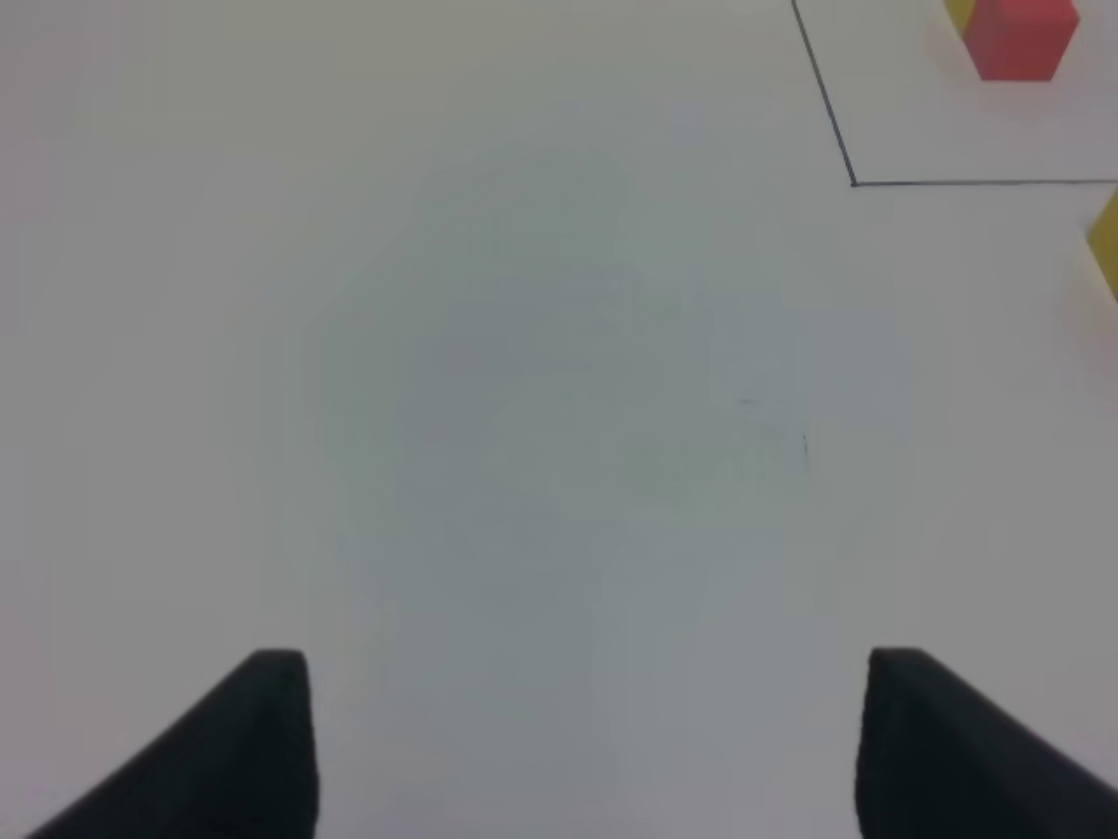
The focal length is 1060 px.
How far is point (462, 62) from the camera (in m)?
0.56
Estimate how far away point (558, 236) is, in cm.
48.4
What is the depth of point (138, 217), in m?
0.48
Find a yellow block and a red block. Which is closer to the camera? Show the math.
Yellow block: pixel (1104, 235), depth ≈ 47.8 cm
Red block: pixel (1019, 39), depth ≈ 54.6 cm
Depths: 47.8 < 54.6
Closer to the camera: yellow block
